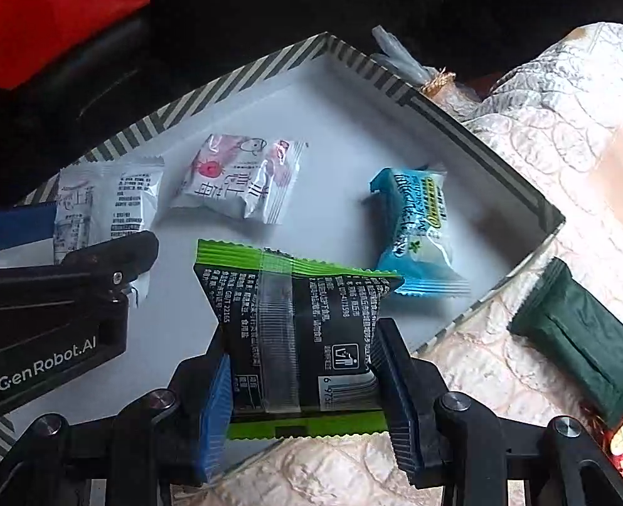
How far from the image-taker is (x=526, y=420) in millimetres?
160

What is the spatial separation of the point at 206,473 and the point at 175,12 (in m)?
0.326

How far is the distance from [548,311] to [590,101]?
0.198 meters

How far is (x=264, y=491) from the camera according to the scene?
0.505 ft

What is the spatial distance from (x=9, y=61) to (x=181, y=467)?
0.312 m

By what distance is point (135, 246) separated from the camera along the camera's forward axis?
5.87 inches

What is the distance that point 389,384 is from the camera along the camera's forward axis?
93 mm

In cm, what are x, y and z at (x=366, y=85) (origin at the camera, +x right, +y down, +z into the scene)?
(4.0, -12.0, 25.8)

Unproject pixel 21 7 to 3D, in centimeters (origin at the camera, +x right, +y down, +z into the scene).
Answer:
(-20.8, -17.3, 17.4)

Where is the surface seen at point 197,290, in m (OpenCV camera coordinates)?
(-0.064, 0.021, 0.210)

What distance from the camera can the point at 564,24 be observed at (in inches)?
17.75

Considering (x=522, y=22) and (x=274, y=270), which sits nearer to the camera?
(x=274, y=270)

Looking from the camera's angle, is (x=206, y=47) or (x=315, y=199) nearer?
(x=315, y=199)

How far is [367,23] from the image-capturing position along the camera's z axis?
1.313ft

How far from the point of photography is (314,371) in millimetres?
102

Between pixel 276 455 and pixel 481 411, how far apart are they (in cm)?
12.1

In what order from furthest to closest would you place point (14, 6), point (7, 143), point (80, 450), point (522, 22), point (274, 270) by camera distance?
point (522, 22) → point (7, 143) → point (14, 6) → point (274, 270) → point (80, 450)

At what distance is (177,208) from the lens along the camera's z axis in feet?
0.779

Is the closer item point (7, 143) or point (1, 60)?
point (1, 60)

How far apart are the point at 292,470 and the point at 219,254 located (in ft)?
0.365

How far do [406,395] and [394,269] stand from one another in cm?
10.2

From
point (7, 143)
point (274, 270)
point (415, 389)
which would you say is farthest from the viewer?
point (7, 143)

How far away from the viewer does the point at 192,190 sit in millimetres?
218
